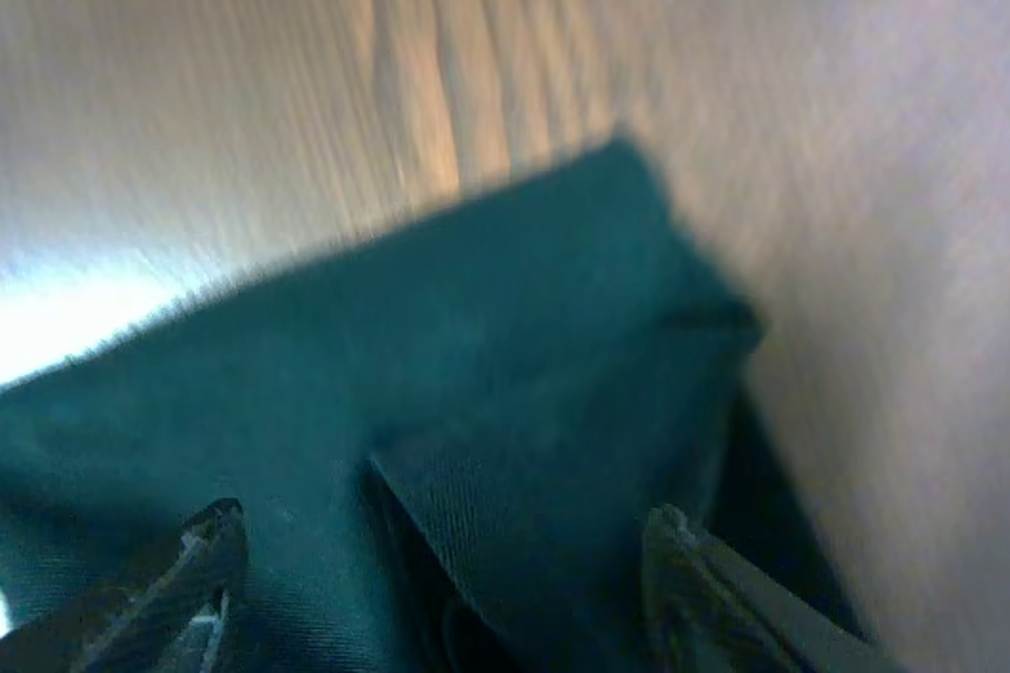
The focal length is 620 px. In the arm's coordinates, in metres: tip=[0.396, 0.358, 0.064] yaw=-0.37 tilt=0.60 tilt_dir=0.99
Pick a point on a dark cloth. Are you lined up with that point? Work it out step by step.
Dark cloth: at (447, 398)
Going straight down, the gripper lands at: (410, 503)
Error right in the image ≈ 0.009 m
Error up in the image ≈ 0.026 m
Image right, in the arm's axes = (cos(yaw), sin(yaw)) = (cos(-0.37), sin(-0.37)) = (0.932, -0.362)
Image up, in the arm's axes = (-sin(yaw), cos(yaw)) = (0.362, 0.932)
Move = error right * image right + error up * image up = 0.009 * (0.932, -0.362) + 0.026 * (0.362, 0.932) = (0.018, 0.021) m
Goal = tip + move = (0.396, 0.358) + (0.018, 0.021) = (0.414, 0.379) m
Distance to move = sqrt(0.018^2 + 0.021^2) = 0.028 m
Lined up (within 0.02 m)? 0.028 >= 0.02, so no
